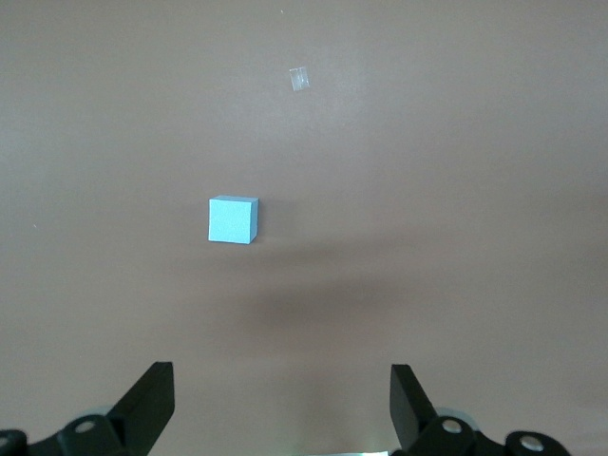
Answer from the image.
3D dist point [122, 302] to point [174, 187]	21.4 cm
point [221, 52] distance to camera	52.4 cm
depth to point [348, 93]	53.3 cm
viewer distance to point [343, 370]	62.3 cm
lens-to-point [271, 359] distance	62.0 cm
